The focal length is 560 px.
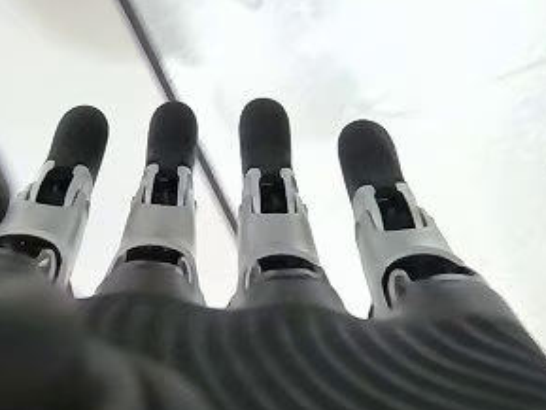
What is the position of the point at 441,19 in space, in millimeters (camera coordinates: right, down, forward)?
(159, -179, 556)

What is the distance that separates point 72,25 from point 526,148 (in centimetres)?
45.7

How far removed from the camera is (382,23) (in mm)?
559

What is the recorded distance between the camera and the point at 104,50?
44.2 centimetres

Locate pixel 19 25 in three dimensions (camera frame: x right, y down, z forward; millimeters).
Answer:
(-164, -117, 336)

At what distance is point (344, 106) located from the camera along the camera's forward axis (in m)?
0.60

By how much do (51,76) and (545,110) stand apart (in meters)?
0.47

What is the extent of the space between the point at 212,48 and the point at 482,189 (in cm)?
31.5

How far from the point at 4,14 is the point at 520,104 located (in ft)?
1.59

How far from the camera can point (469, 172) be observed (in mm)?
621

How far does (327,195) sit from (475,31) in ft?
0.71

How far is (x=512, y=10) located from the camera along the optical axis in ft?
1.81

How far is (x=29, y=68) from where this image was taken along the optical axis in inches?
13.09

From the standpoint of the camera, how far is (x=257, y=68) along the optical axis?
0.58m

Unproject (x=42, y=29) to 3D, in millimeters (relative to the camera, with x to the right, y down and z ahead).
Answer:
(-159, -122, 362)

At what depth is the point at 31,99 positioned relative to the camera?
326 mm

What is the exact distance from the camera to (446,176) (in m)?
0.62
